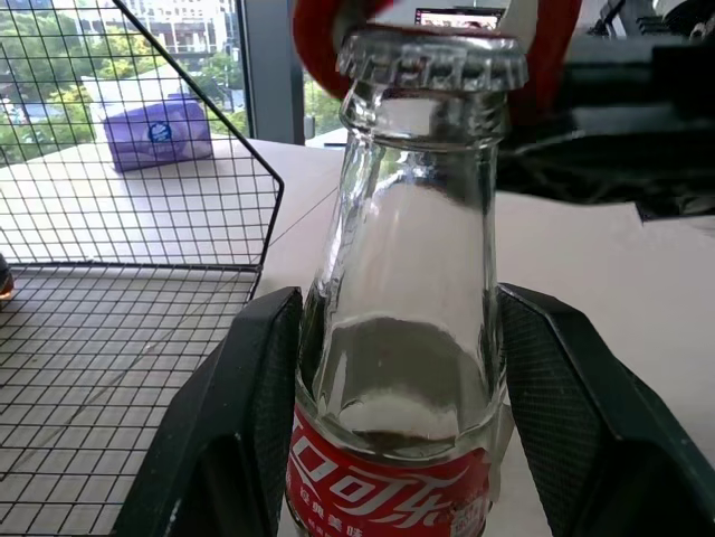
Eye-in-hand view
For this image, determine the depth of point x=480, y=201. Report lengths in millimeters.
~80 millimeters
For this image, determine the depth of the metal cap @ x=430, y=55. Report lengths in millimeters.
~65 millimeters
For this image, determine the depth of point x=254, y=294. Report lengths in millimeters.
~300 millimeters
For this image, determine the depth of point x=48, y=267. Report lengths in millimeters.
~327 millimeters
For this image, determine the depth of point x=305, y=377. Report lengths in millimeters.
~92 millimeters
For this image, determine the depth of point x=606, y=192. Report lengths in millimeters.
~94 millimeters
